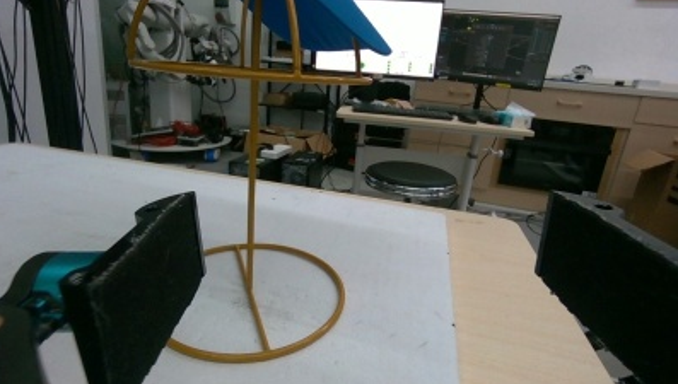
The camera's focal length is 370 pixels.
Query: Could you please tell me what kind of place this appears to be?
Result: A lab or workshop
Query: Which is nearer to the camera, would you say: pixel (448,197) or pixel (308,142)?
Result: pixel (448,197)
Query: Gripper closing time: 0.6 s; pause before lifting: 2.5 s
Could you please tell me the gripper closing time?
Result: The gripper closing time is 0.6 s.
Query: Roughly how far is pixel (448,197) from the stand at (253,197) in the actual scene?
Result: 1.037 m
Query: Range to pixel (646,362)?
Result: 0.070 m
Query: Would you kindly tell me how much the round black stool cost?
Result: I can't tell from the photo
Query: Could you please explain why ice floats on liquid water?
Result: Ice floats because it is less dense than liquid water.
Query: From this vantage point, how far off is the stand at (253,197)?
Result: 0.270 m
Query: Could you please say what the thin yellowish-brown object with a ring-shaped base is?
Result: A wire stand or rack
